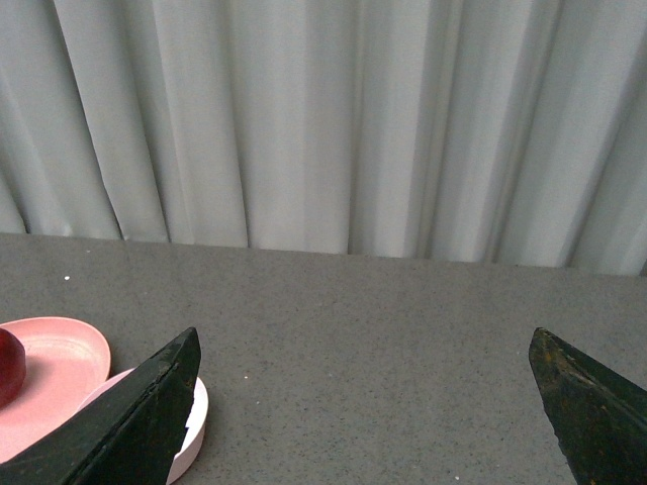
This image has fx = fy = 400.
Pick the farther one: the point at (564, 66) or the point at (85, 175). point at (85, 175)
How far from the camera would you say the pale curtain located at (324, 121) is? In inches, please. 22.8
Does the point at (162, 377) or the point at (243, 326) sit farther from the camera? point at (243, 326)
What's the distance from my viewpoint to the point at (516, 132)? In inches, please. 23.7
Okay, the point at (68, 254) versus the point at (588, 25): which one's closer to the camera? point at (588, 25)
